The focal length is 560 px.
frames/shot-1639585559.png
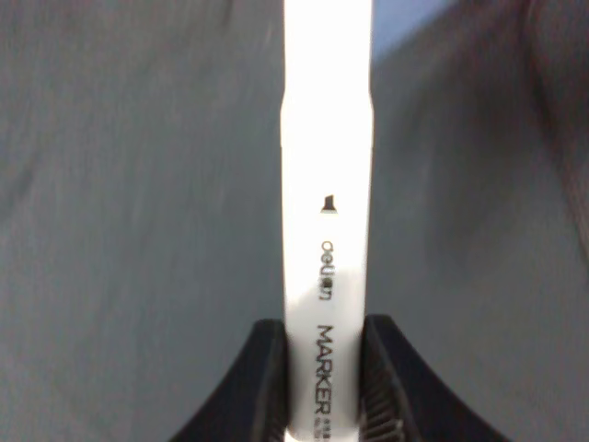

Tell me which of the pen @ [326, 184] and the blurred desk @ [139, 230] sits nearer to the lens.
the pen
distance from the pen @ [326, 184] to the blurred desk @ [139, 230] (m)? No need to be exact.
0.20 metres
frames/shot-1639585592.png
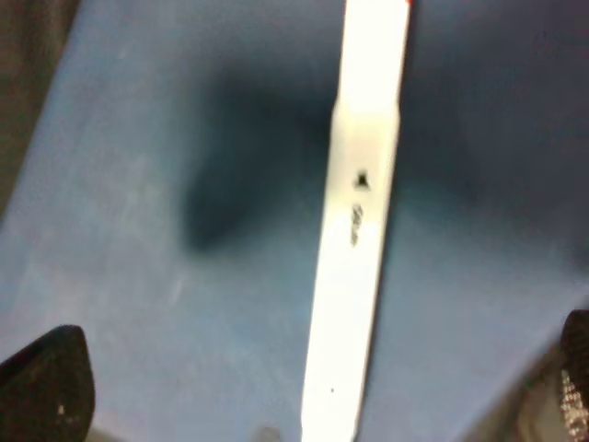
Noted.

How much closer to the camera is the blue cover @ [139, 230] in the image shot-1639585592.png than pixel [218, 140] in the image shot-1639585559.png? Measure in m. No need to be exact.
0.09 metres
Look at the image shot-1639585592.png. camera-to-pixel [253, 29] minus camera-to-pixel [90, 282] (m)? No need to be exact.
-0.03 metres
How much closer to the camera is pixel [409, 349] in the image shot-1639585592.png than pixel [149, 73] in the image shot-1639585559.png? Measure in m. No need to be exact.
0.07 metres
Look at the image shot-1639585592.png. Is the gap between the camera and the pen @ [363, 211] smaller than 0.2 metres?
yes
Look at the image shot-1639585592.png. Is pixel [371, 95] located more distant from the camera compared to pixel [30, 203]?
no
